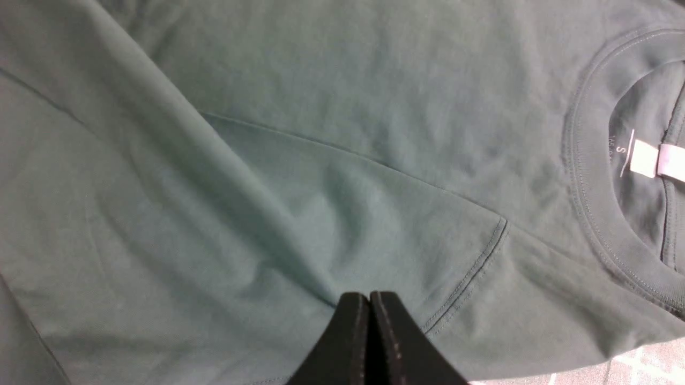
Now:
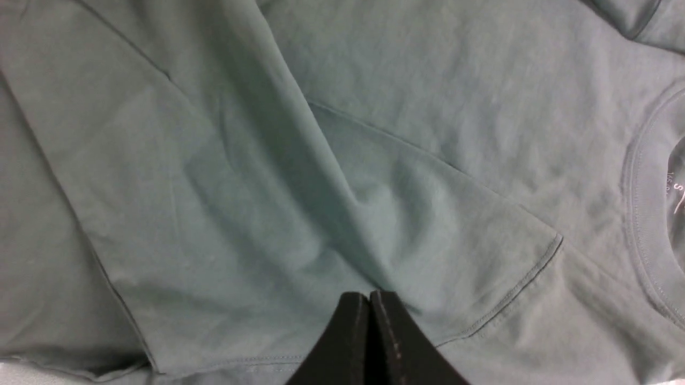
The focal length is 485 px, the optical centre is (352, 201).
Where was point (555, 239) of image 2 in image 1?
[498, 223]
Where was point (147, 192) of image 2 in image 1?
[66, 238]
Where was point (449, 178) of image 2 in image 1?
[384, 177]
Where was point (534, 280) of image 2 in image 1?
[483, 269]
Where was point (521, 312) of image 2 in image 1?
[473, 303]
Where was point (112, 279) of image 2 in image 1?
[42, 335]
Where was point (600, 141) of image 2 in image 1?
[535, 115]
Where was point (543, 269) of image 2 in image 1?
[490, 256]
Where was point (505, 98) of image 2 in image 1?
[432, 86]
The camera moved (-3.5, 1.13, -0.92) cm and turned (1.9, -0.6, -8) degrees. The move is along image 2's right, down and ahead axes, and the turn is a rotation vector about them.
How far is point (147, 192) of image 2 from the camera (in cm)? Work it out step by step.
Match in image 1: (66, 238)
Lens distortion: small
With the camera's turn undone = (66, 238) rotated by (-1.9, 0.6, 8) degrees = (69, 214)
Shift in x = 69 - 147 = -78 px
Pixels from centre = 69 - 352 = -283 px
Depth = (focal length * move right - pixels from centre * move ahead) / shift = (485 * (-3.5) - (-283) * (-0.92)) / (-78) = (-1697.5 - 260.36) / (-78) = -1957.86 / (-78) = 25.1 cm
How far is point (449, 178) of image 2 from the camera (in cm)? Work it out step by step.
Match in image 1: (384, 177)
Lens distortion: small
With the camera's turn undone = (384, 177) rotated by (-1.9, 0.6, 8) degrees = (391, 198)
Shift in x = 391 - 449 = -58 px
Pixels from centre = 391 - 352 = 39 px
Depth = (focal length * move right - pixels from centre * move ahead) / shift = (485 * (-3.5) - 39 * (-0.92)) / (-58) = (-1697.5 - (-35.88)) / (-58) = -1661.62 / (-58) = 28.6 cm
